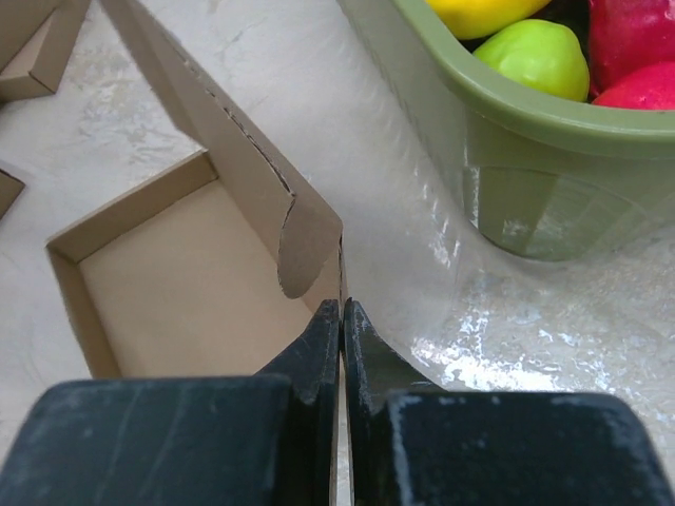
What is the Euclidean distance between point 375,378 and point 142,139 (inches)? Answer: Close to 15.5 inches.
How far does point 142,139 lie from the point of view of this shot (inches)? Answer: 15.4 inches, roughly.
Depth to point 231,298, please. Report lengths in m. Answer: Roughly 0.294 meters from the viewpoint.
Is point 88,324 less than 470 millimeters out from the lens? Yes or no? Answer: yes
